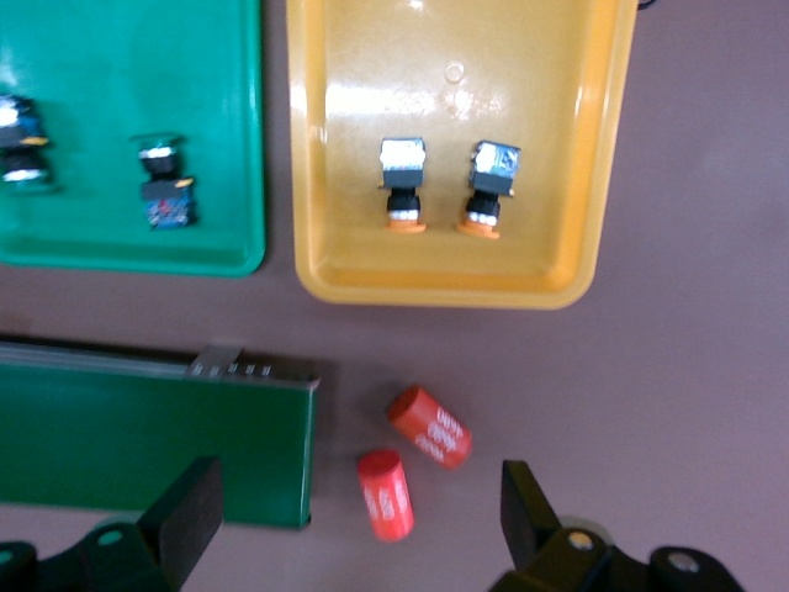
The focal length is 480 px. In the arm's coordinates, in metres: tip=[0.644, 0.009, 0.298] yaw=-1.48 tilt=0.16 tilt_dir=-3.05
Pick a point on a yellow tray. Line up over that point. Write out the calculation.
Yellow tray: pixel (538, 64)
Going straight down, the gripper lands at: (382, 277)
Gap right in the picture ~ 0.135 m
Gap up in the picture ~ 0.179 m
Picture right, in the arm's axes = (cos(yaw), sin(yaw)) = (cos(-1.48), sin(-1.48)) = (0.091, -0.996)
Picture up, in the arm's axes = (-sin(yaw), cos(yaw)) = (0.996, 0.091)
Move = gap right * picture right + gap up * picture up = 0.135 * (0.091, -0.996) + 0.179 * (0.996, 0.091) = (0.191, -0.118) m
New position = tip + move = (0.644, 0.009) + (0.191, -0.118) = (0.835, -0.109) m
Distance to move = sqrt(0.191**2 + (-0.118)**2) = 0.225 m
Lined up before moving (within 0.02 m)? 0.225 >= 0.02, so no
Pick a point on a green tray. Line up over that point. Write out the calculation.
Green tray: pixel (114, 70)
Going straight down, the gripper lands at: (382, 277)
Gap right in the picture ~ -0.222 m
Gap up in the picture ~ 0.180 m
Picture right, in the arm's axes = (cos(yaw), sin(yaw)) = (cos(-1.48), sin(-1.48)) = (0.091, -0.996)
Picture up, in the arm's axes = (-sin(yaw), cos(yaw)) = (0.996, 0.091)
Move = gap right * picture right + gap up * picture up = -0.222 * (0.091, -0.996) + 0.180 * (0.996, 0.091) = (0.159, 0.237) m
New position = tip + move = (0.644, 0.009) + (0.159, 0.237) = (0.803, 0.246) m
Distance to move = sqrt(0.159**2 + 0.237**2) = 0.285 m
Lined up before moving (within 0.02 m)? 0.285 >= 0.02, so no
